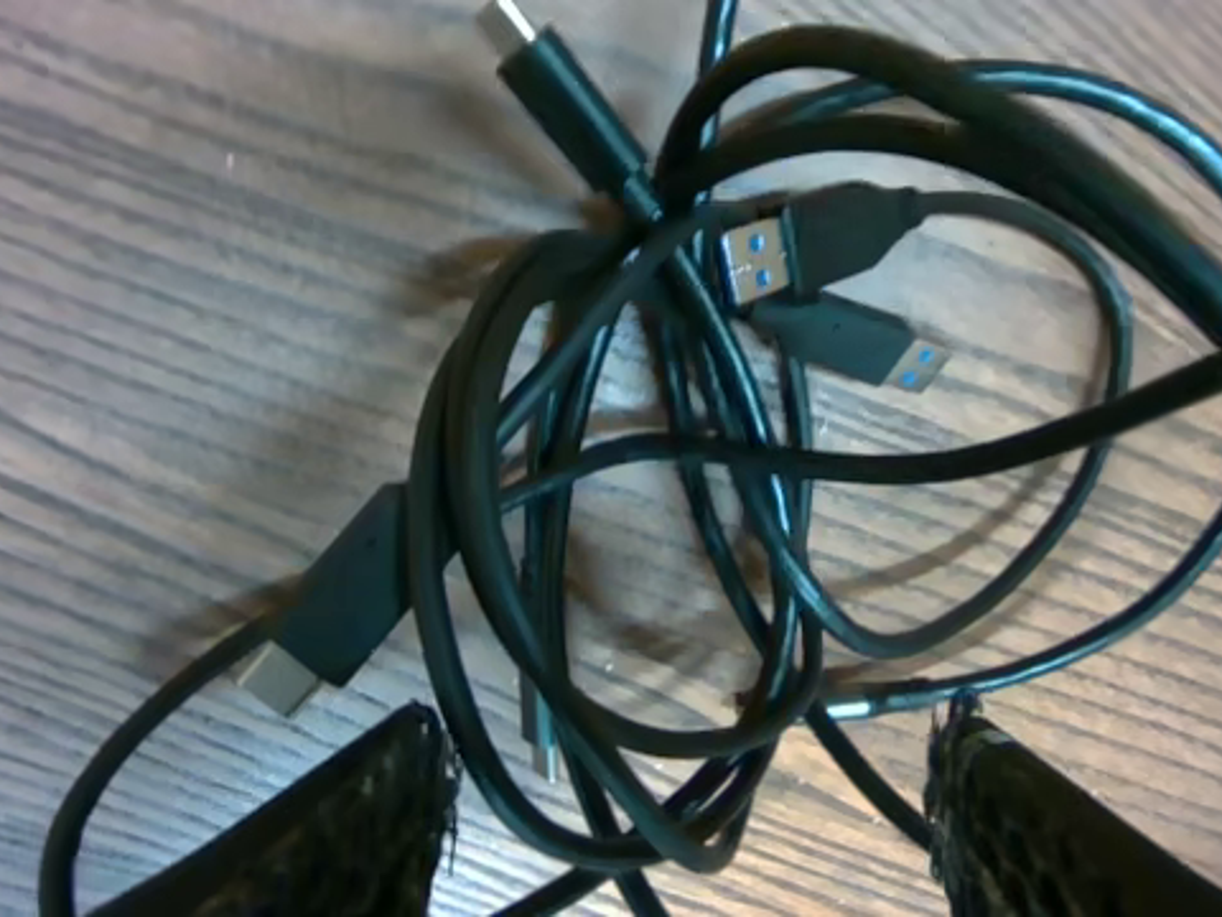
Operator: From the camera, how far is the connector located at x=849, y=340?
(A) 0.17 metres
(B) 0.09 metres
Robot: A
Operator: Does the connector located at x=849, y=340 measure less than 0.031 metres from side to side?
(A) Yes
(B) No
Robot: A
